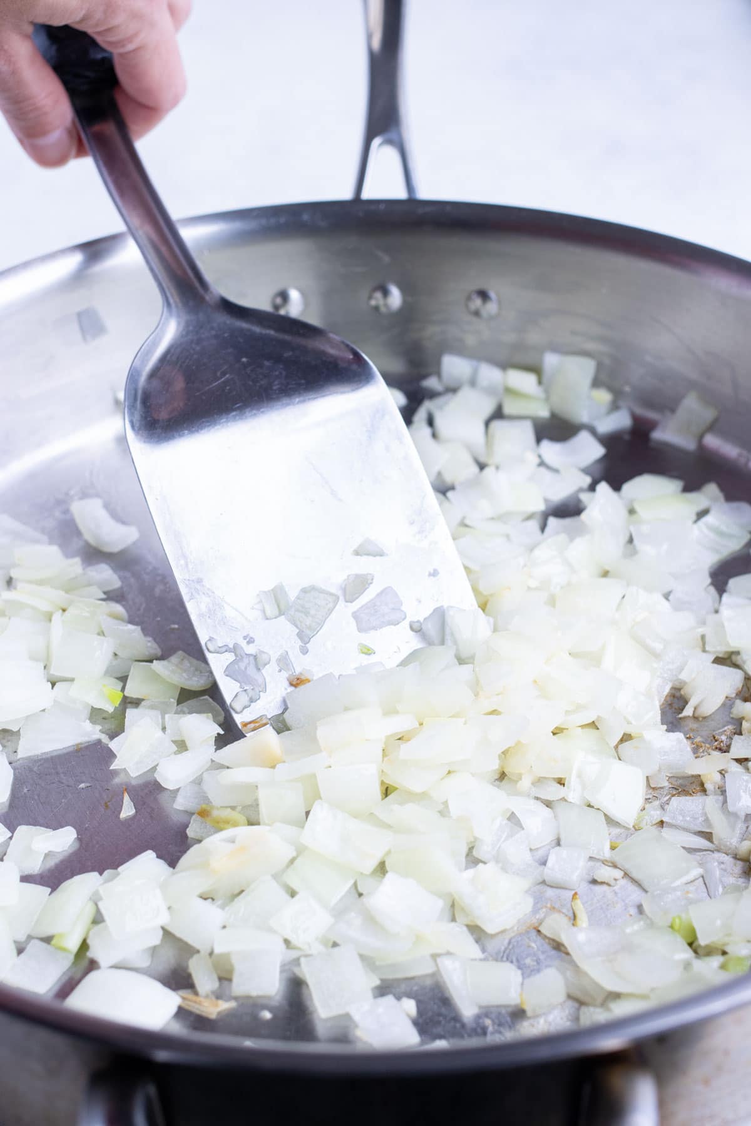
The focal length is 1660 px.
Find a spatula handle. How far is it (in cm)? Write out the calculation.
Position in the image: (124, 164)
Edges: (56, 27), (191, 306)
Apparent size = √((191 − 56)² + (306 − 27)²) = 310 px
Actual size ≈ 9.0 cm
Depth = focal length × actual size / apparent size = 1660 × 9.0 / 310 = 48.2 cm
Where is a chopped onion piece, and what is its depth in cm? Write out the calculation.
Position in the image: (124, 998)
Edges: (72, 991), (177, 1007)
Apparent size = √((177 − 72)² + (1007 − 991)²) = 106 px
Actual size ≈ 2.4 cm
Depth = focal length × actual size / apparent size = 1660 × 2.4 / 106 = 37.6 cm
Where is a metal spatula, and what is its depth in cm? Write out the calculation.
Position in the image: (266, 456)
Edges: (63, 28), (362, 659)
Apparent size = √((362 − 63)² + (659 − 28)²) = 698 px
Actual size ≈ 19.0 cm
Depth = focal length × actual size / apparent size = 1660 × 19.0 / 698 = 45.2 cm
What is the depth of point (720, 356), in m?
0.501
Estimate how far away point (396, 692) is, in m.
0.421
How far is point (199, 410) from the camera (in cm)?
46.0
